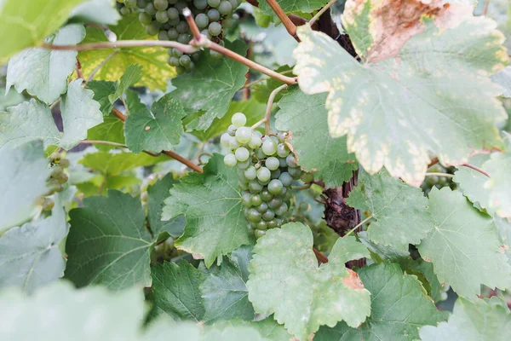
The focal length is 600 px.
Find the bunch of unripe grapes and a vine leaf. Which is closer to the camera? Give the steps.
Bunch of unripe grapes: pixel (262, 174), depth ≈ 57.4 cm
Vine leaf: pixel (410, 96), depth ≈ 50.2 cm
Compare the depths: 50.2 < 57.4
Closer: vine leaf
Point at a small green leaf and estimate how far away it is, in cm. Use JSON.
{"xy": [209, 211], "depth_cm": 63.4}
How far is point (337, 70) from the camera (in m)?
0.493
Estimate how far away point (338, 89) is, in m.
0.485
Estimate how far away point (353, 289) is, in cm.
53.4
